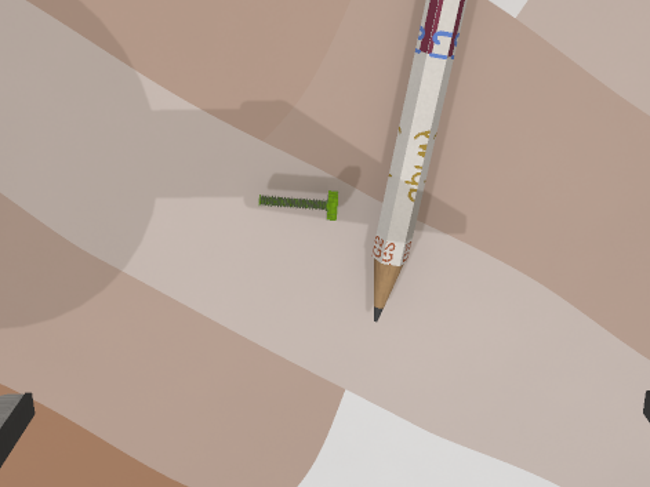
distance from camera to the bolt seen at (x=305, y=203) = 7.4 inches
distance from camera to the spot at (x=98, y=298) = 8.0 inches
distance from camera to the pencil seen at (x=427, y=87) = 6.9 inches
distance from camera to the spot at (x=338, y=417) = 8.5 inches
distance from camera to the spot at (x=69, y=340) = 8.2 inches
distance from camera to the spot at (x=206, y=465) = 8.7 inches
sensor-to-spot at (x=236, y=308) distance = 8.0 inches
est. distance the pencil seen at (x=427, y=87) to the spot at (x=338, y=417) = 3.7 inches
